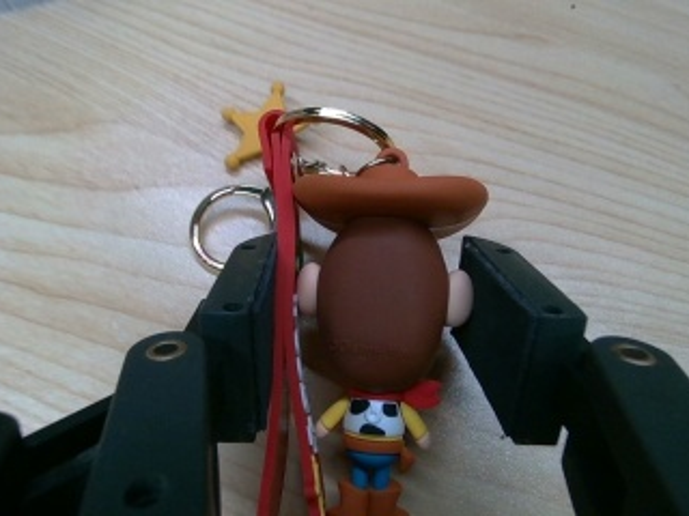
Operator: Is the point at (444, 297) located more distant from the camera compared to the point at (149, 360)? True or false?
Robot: True.
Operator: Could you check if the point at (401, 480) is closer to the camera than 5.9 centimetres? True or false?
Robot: False.
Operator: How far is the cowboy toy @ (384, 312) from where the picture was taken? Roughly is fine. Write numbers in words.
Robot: Eight centimetres.
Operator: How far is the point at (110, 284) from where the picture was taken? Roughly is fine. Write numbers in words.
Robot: Eleven centimetres.
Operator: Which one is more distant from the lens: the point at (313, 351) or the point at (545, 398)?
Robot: The point at (313, 351).
